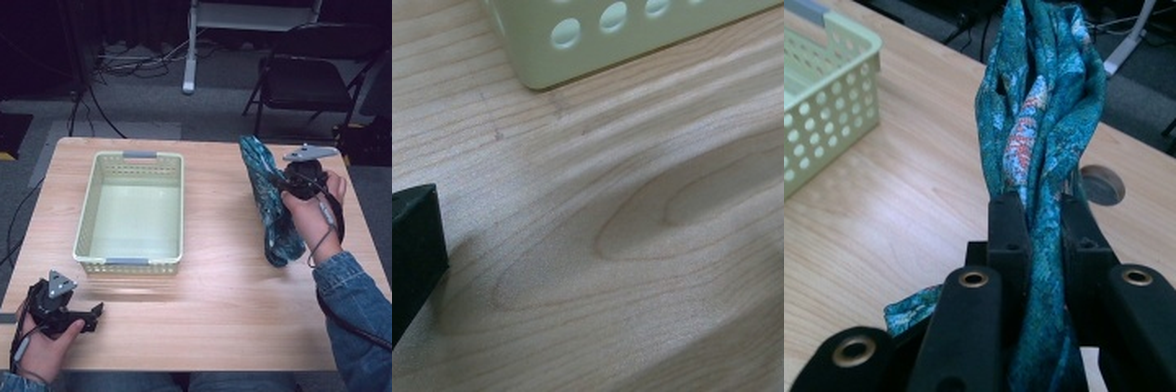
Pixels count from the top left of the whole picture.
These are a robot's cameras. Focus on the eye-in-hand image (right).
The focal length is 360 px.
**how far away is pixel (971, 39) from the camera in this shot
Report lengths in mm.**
1590 mm

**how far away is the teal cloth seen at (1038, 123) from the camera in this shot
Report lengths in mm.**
116 mm

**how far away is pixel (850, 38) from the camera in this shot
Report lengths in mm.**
297 mm

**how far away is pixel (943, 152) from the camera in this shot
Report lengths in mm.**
336 mm

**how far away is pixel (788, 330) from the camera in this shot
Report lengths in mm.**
235 mm

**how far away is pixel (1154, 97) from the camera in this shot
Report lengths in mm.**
1501 mm

